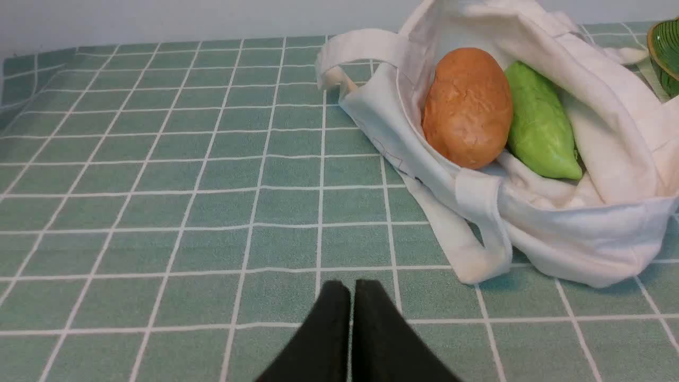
Give the depth of pixel (227, 279) relative to the camera.
approx. 11.5 in
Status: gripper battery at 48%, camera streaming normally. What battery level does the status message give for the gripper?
48%
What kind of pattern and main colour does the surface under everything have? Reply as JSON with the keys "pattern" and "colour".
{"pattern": "grid of white lines", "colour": "green"}
Distance between the bag @ (583, 233) and pixel (148, 270) please
approx. 10.0 in
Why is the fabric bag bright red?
It isn't red; it's white.
Would you say pixel (182, 76) or the bag @ (583, 233) is farther from the camera?
pixel (182, 76)
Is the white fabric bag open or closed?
The bag is open, with some of its contents showing.
